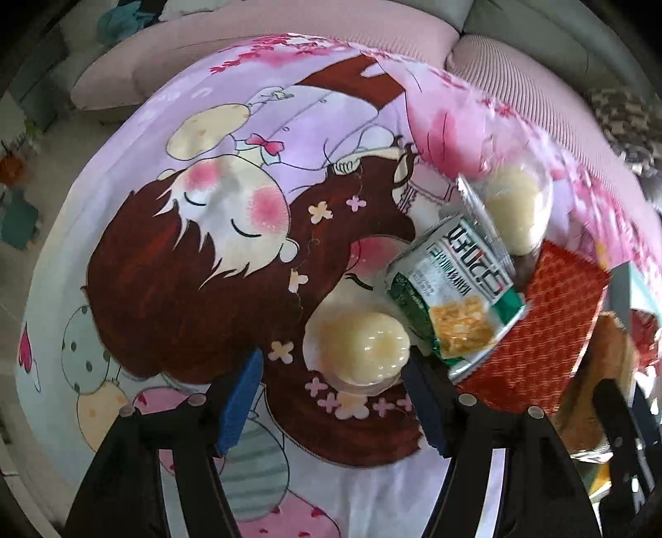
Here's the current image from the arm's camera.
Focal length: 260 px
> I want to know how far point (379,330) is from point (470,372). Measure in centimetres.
5.5 centimetres
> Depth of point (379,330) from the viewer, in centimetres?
9.6 centimetres
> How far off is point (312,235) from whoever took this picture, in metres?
0.135 metres
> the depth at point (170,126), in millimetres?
151 millimetres
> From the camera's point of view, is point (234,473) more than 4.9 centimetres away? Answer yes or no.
yes
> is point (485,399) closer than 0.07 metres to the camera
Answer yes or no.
no
